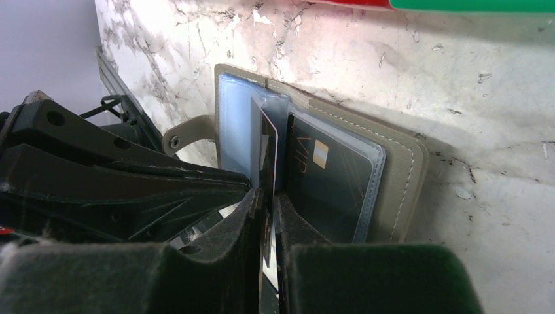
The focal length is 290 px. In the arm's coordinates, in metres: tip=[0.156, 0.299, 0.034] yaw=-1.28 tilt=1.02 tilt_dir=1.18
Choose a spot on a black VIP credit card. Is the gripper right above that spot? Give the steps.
Black VIP credit card: at (328, 171)
Where the gripper would land: (301, 184)
Gap right in the picture ~ 0.029 m
Gap up in the picture ~ 0.019 m
Picture right, in the arm's axes = (cos(yaw), sin(yaw)) = (cos(-1.28), sin(-1.28)) = (0.287, -0.958)
Picture up, in the arm's axes = (-sin(yaw), cos(yaw)) = (0.958, 0.287)
Move = gap right * picture right + gap up * picture up = 0.029 * (0.287, -0.958) + 0.019 * (0.958, 0.287) = (0.027, -0.022) m
Target = tip + move = (0.156, 0.299) + (0.027, -0.022) = (0.183, 0.277) m
Distance to move = sqrt(0.027**2 + (-0.022)**2) = 0.035 m
Lined up (within 0.02 m)? 0.035 >= 0.02, so no
